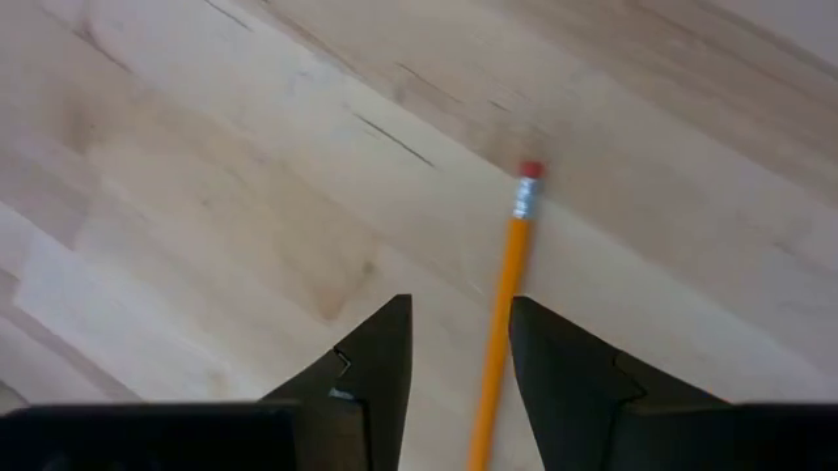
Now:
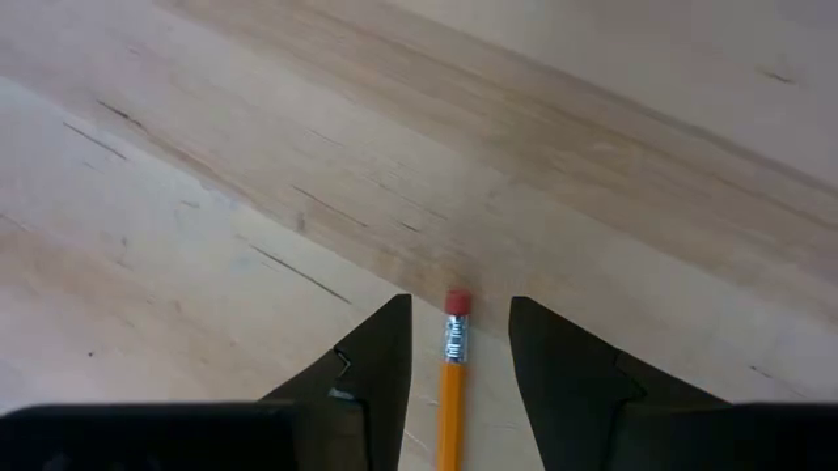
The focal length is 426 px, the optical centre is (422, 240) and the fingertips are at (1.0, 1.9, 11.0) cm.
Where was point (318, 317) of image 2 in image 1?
[407, 179]
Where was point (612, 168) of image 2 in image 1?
[680, 62]
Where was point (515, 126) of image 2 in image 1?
[600, 18]
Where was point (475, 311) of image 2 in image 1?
[544, 181]
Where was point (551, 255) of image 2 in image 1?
[617, 137]
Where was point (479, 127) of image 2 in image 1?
[569, 19]
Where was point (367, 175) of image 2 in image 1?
[465, 57]
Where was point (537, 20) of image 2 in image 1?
out of view
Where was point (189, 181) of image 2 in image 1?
[304, 53]
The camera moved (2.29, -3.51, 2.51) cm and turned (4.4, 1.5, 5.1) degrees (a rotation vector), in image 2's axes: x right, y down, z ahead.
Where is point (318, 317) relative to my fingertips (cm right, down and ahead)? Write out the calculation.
Match in image 1: (407, 179)
Lens distortion: small
With the camera's turn undone = (407, 179) rotated by (-4.4, -1.5, -5.1) degrees = (392, 214)
Disparity in y = 214 - 317 = -103 px
Pixels from centre = 214 - 240 = -26 px
Depth = (focal length · move down - pixels from centre · move ahead) / disparity = (426 · (-3.51) - (-26) · 2.51) / (-103) = (-1495.26 - (-65.26)) / (-103) = -1430 / (-103) = 13.9 cm
Right of the camera = (x - centre x) · depth / focal length = (318 - 422) · 13.9 / 426 = -3.4 cm
Down from the camera = (y - centre y) · depth / focal length = (317 - 240) · 13.9 / 426 = 2.5 cm
Offset = (right, down, depth) - fingertips = (-3.4, 2.5, 13.9) - (1.0, 1.9, 11.0) = (-4.4, 0.6, 2.9) cm
Would the fingertips close on that exact spot? no
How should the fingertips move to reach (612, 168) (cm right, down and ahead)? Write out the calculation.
Match in image 1: (680, 62)
Lens distortion: small
With the camera's turn undone = (680, 62) rotated by (-4.4, -1.5, -5.1) degrees = (643, 81)
Disparity in y = 81 - 168 = -87 px
Pixels from centre = 81 - 240 = -159 px
Depth = (focal length · move down - pixels from centre · move ahead) / disparity = (426 · (-3.51) - (-159) · 2.51) / (-87) = (-1495.26 - (-399.09)) / (-87) = -1096.17 / (-87) = 12.6 cm
Right of the camera = (x - centre x) · depth / focal length = (612 - 422) · 12.6 / 426 = 5.6 cm
Down from the camera = (y - centre y) · depth / focal length = (168 - 240) · 12.6 / 426 = -2.1 cm
Offset = (right, down, depth) - fingertips = (5.6, -2.1, 12.6) - (1.0, 1.9, 11.0) = (4.6, -4.0, 1.6) cm
Would the fingertips close on that exact spot? no
